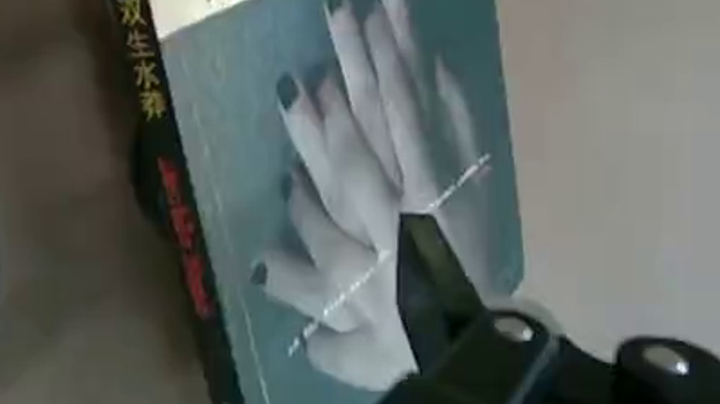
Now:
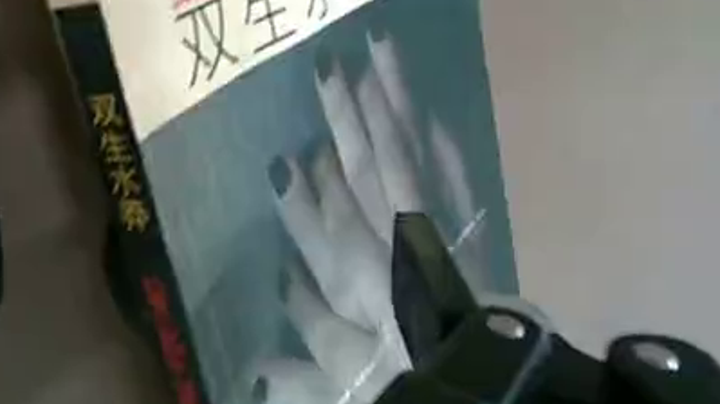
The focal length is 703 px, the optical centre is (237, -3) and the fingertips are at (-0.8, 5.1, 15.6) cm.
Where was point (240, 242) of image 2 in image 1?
[248, 142]
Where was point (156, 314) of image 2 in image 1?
[168, 195]
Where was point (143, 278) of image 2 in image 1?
[158, 159]
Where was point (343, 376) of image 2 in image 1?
[339, 279]
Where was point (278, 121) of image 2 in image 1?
[287, 42]
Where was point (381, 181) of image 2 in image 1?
[384, 110]
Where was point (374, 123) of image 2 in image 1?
[380, 57]
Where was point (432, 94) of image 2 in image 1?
[439, 39]
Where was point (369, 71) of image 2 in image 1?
[377, 9]
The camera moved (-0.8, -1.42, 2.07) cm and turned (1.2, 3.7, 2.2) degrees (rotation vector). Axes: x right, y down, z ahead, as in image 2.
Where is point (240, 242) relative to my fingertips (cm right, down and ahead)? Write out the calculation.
Same point in image 1: (248, 142)
Lens distortion: small
Corrected for the turn = (248, 142) rotated by (-1.2, -3.7, -2.2) degrees = (208, 158)
Disparity in y = 158 - 242 = -84 px
Pixels from centre = 158 - (-3) = 161 px
Depth = (focal length × move down - pixels from centre × move ahead) / disparity = (703 × (-1.42) - 161 × 2.07) / (-84) = (-998.26 - 333.27) / (-84) = -1331.53 / (-84) = 15.9 cm
Right of the camera = (x - centre x) × depth / focal length = (240 - 237) × 15.9 / 703 = 0.1 cm
Down from the camera = (y - centre y) × depth / focal length = (242 - (-3)) × 15.9 / 703 = 5.5 cm
From the fingertips = (right, down, depth) - fingertips = (0.1, 5.5, 15.9) - (-0.8, 5.1, 15.6) = (0.9, 0.4, 0.3) cm
Between the fingers? yes
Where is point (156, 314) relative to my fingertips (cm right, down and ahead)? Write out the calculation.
Same point in image 1: (168, 195)
Lens distortion: small
Corrected for the turn = (168, 195) rotated by (-1.2, -3.7, -2.2) degrees = (129, 216)
Disparity in y = 216 - 314 = -98 px
Pixels from centre = 216 - (-3) = 219 px
Depth = (focal length × move down - pixels from centre × move ahead) / disparity = (703 × (-1.42) - 219 × 2.07) / (-98) = (-998.26 - 453.33) / (-98) = -1451.59 / (-98) = 14.8 cm
Right of the camera = (x - centre x) × depth / focal length = (156 - 237) × 14.8 / 703 = -1.7 cm
Down from the camera = (y - centre y) × depth / focal length = (314 - (-3)) × 14.8 / 703 = 6.7 cm
From the fingertips = (right, down, depth) - fingertips = (-1.7, 6.7, 14.8) - (-0.8, 5.1, 15.6) = (-0.9, 1.6, -0.8) cm
Between the fingers? maybe
